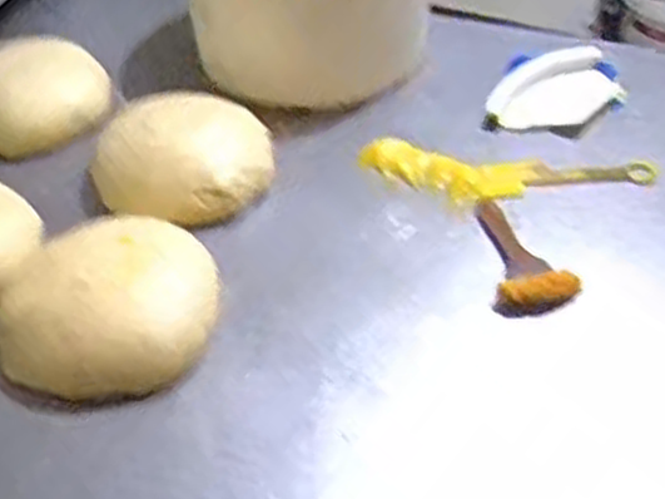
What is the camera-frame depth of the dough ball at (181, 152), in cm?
92.3
